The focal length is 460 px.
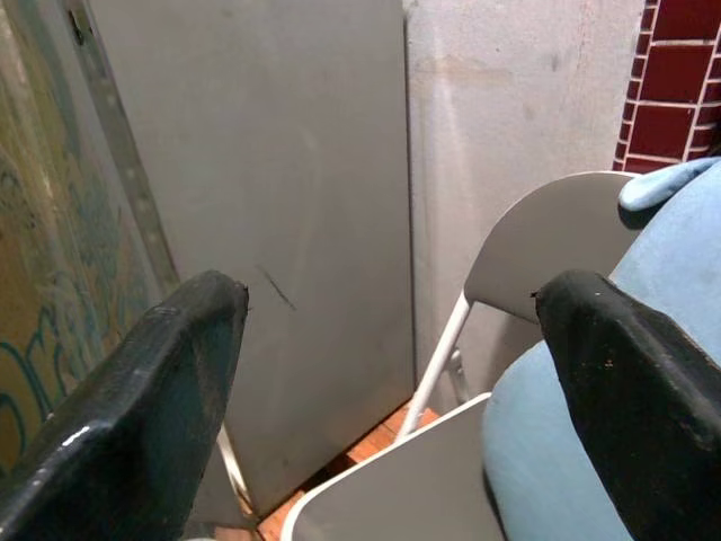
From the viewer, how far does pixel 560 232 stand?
19.61 inches

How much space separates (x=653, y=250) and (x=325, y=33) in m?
0.44

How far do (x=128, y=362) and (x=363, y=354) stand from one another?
0.76 meters

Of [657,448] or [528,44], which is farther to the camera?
[528,44]

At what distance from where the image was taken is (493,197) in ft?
2.24

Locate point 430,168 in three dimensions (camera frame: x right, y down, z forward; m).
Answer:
(0.114, -0.158, 0.745)

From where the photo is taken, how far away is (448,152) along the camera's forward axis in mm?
708

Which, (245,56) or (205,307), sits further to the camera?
(245,56)

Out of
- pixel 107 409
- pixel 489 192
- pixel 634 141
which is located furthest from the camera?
pixel 489 192

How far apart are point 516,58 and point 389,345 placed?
51.2cm

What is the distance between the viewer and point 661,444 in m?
0.06

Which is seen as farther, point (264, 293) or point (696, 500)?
point (264, 293)

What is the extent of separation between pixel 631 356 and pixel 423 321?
2.678 ft

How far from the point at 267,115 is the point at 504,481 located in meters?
0.48

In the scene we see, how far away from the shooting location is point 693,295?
331 mm

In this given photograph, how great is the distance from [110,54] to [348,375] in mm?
584

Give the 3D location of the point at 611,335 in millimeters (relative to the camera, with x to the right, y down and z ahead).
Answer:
(41, 12, 75)

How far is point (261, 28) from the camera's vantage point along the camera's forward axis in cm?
50.6

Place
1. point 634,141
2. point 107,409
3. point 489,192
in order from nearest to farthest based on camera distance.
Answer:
point 107,409, point 634,141, point 489,192

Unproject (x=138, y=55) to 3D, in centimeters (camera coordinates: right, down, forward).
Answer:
(-21.4, -20.1, 43.6)

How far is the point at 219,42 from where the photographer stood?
1.577ft

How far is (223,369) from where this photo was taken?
8.7cm

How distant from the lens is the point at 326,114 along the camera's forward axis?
1.979ft
